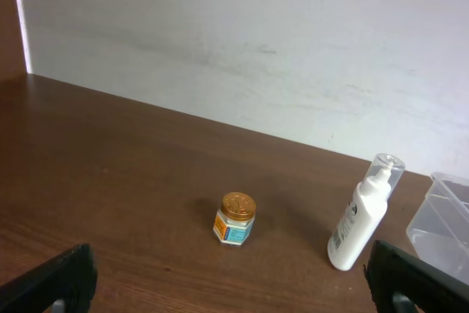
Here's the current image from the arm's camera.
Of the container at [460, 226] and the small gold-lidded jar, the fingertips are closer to the small gold-lidded jar.
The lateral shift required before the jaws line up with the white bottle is 5.2 in to the right.
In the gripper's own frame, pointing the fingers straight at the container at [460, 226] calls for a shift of 9.8 in to the right and 5.2 in down.
